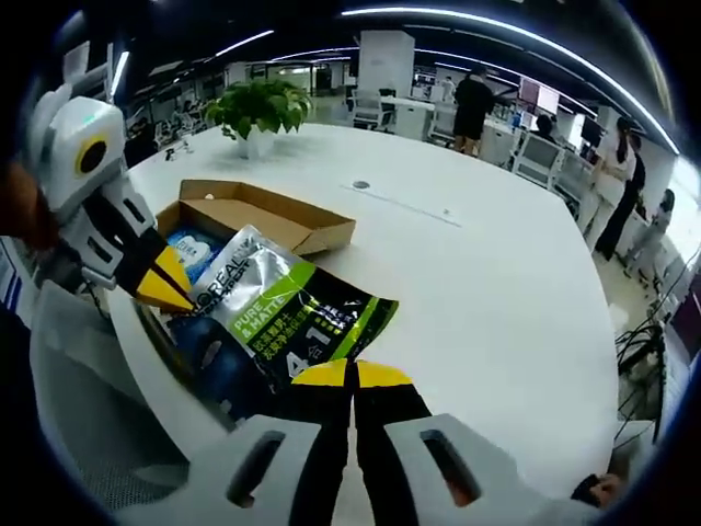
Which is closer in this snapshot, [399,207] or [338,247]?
[338,247]

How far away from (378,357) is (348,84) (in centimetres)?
610.6

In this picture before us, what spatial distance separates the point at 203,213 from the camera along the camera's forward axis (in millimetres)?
297

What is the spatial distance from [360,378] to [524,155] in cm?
255.8

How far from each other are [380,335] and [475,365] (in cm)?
12.7

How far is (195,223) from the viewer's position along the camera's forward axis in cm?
32.9

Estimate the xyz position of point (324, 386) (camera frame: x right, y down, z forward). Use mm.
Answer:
(-10, 49, 79)

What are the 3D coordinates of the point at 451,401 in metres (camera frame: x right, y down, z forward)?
(0.110, 0.156, 0.201)

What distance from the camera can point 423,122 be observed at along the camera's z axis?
2.539 meters

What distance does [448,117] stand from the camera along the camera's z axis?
243.2 cm

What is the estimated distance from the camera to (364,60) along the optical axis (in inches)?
154.29

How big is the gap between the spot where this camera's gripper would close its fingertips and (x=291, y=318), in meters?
0.056

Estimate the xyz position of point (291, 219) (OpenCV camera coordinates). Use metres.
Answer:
(-0.108, -0.072, 0.407)

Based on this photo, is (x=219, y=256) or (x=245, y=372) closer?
(x=245, y=372)

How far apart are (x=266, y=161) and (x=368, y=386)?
76.2cm

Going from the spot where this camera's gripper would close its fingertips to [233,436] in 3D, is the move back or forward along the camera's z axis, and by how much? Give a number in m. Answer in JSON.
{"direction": "back", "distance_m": 0.081}

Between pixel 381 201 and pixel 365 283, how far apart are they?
23.7 centimetres

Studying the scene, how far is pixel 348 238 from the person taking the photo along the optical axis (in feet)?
1.181

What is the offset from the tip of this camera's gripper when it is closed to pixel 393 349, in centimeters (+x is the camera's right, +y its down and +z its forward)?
(3.8, 4.9, 12.4)

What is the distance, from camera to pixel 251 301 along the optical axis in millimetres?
149

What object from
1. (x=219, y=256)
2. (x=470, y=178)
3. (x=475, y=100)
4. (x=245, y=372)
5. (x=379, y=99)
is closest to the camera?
(x=245, y=372)

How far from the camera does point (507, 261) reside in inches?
14.38

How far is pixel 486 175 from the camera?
2.234 ft

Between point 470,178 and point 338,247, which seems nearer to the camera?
point 338,247

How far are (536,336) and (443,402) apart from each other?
0.187 m

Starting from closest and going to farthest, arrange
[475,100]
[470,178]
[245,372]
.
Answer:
[245,372]
[470,178]
[475,100]

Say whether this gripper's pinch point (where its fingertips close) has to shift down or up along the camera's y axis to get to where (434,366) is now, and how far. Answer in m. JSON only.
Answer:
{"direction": "down", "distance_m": 0.068}
